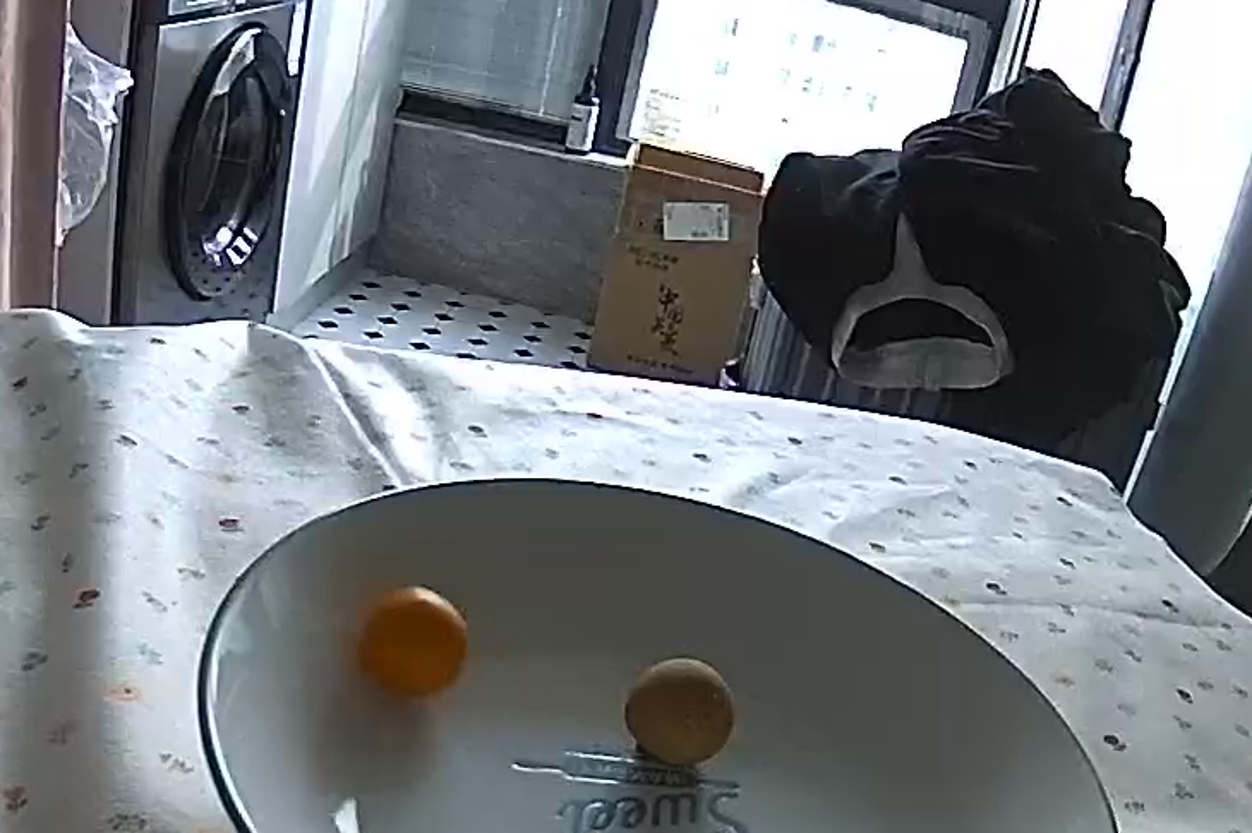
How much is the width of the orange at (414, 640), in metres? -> 0.026 metres
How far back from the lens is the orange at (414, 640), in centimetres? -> 30.0 centimetres
